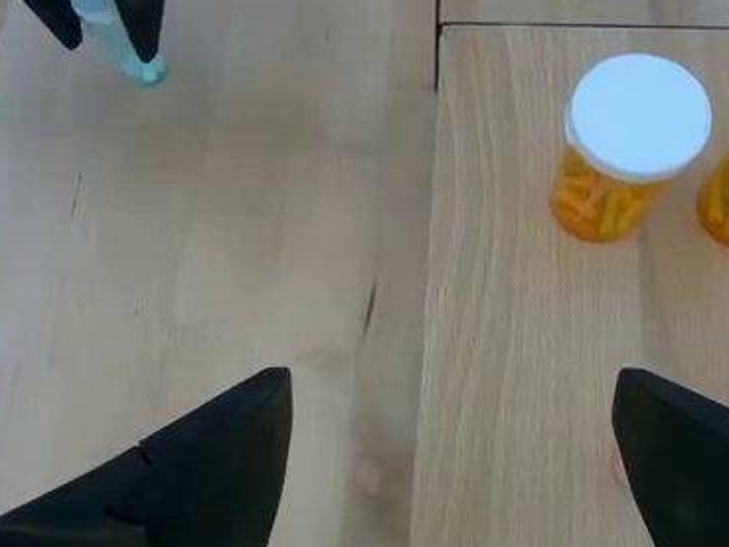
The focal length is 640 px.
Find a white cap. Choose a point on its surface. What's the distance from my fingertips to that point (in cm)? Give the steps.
Where the fingertips would meet: pixel (452, 408), depth ≈ 11.0 cm
White cap: pixel (639, 111), depth ≈ 20.7 cm
Ahead = object depth − fingertip depth = 20.7 − 11.0 = 9.7 cm
Right of the fingertips ≈ 7.0 cm
Down from the fingertips ≈ -7.9 cm
Straight-line distance = √(ahead² + right² + down²) = √(9.7² + 7.0² + (-7.9)²) = 14.3 cm
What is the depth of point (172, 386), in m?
0.30
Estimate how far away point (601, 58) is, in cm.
29.3
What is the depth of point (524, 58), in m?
0.30
